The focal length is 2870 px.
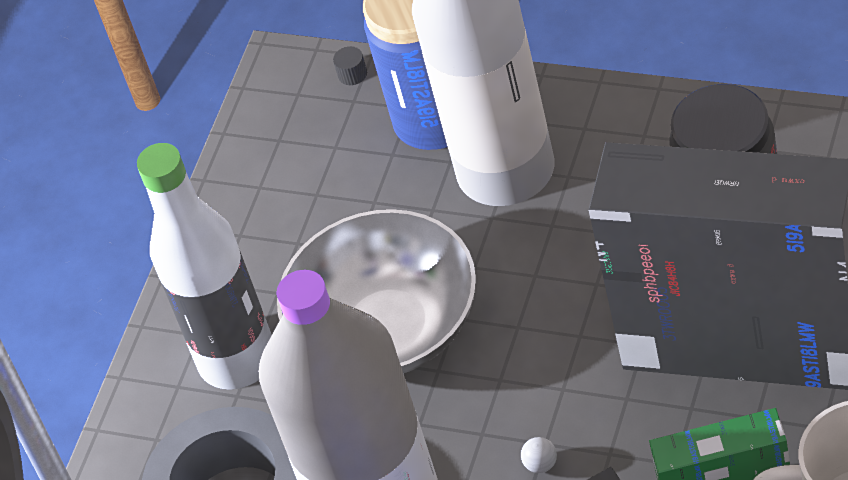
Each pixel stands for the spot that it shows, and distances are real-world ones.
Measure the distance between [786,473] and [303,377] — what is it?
1.116 feet

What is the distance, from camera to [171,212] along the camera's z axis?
6.422ft

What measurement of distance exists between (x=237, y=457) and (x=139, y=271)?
0.945m

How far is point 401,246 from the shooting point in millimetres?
2126

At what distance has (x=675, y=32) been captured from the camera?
303.5cm

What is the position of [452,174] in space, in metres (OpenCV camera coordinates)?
(0.022, -0.050, 2.185)

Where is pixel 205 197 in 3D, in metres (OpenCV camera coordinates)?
(-0.169, -0.033, 2.215)

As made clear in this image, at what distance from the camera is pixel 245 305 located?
2042 mm

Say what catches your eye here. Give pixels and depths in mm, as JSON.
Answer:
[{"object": "bowl", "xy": [396, 277], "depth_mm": 2128}, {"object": "bottle", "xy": [203, 274], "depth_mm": 1991}]

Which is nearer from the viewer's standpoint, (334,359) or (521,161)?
(334,359)

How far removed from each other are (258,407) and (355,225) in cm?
15.5

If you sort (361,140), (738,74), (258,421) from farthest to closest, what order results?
(738,74) → (361,140) → (258,421)

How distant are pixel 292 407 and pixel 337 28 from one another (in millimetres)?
1386

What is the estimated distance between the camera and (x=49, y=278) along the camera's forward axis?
2.983m

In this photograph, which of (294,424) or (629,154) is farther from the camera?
(629,154)

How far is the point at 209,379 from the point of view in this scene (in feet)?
6.883

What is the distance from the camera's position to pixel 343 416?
69.99 inches

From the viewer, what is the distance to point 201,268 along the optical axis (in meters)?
1.988
